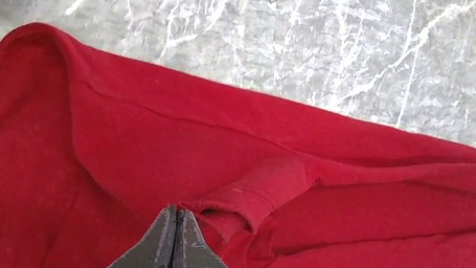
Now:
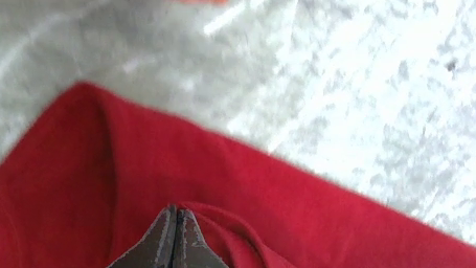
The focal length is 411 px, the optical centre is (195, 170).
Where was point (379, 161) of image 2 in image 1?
[246, 78]
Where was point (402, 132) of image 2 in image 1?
[255, 53]
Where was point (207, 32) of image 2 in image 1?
[68, 14]
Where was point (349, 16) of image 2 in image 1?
out of view
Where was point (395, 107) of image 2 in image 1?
[239, 35]
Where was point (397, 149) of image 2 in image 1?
[257, 66]
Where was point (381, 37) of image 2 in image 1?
out of view
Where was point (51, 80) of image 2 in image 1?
out of view
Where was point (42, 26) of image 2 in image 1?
out of view
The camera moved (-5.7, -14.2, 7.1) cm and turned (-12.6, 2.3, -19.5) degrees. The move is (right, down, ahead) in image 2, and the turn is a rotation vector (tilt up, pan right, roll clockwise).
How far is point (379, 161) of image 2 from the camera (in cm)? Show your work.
Match in image 1: (246, 78)
Lens distortion: small
Without the rotation = (246, 78) rotated by (12.6, -2.3, 19.5) degrees = (278, 1)
Disparity in y = 1 − 161 = -160 px
Pixels from centre = 1 − 170 = -169 px
Depth = (focal length × move down − pixels from centre × move ahead) ÷ disparity = (411 × (-14.2) − (-169) × 7.1) ÷ (-160) = (-5836.2 − (-1199.9)) ÷ (-160) = -4636.3 ÷ (-160) = 29.0 cm
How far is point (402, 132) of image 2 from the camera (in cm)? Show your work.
Match in image 1: (255, 53)
Lens distortion: small
Without the rotation = (255, 53) rotated by (12.6, -2.3, 19.5) degrees = (297, -23)
Disparity in y = -23 − 132 = -155 px
Pixels from centre = -23 − 170 = -193 px
Depth = (focal length × move down − pixels from centre × move ahead) ÷ disparity = (411 × (-14.2) − (-193) × 7.1) ÷ (-155) = (-5836.2 − (-1370.3)) ÷ (-155) = -4465.9 ÷ (-155) = 28.8 cm
